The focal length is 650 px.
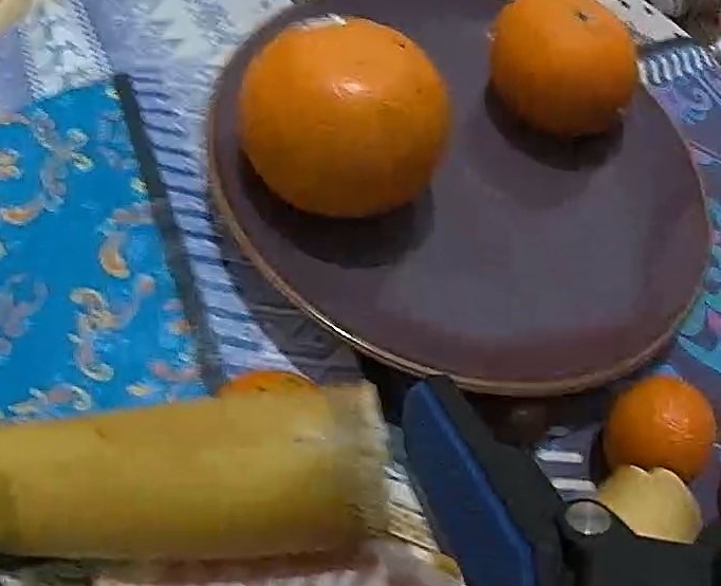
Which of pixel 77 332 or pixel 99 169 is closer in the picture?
pixel 77 332

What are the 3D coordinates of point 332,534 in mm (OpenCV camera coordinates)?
(-4, 48, 125)

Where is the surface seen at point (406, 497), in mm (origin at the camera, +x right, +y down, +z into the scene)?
(15, 58, 179)

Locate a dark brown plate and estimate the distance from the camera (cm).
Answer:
(530, 272), 22.0 cm

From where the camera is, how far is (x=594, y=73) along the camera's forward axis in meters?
0.225

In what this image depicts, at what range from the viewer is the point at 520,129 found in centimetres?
25.5

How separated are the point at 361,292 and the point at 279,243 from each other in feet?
0.096

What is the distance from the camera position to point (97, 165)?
0.220 metres

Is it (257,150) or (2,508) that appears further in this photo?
(257,150)

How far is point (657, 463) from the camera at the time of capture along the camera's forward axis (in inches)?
6.63

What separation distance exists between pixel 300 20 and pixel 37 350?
0.547 feet

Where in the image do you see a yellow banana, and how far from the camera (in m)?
(160, 478), 0.124 m

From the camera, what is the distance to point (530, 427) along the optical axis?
0.186 m

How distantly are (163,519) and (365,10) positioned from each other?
0.222 m

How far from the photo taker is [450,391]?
0.110 meters

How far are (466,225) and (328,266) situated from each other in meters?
0.055

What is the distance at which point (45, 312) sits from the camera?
189 mm

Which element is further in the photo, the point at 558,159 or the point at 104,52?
the point at 104,52

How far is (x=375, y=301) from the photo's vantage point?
200 mm
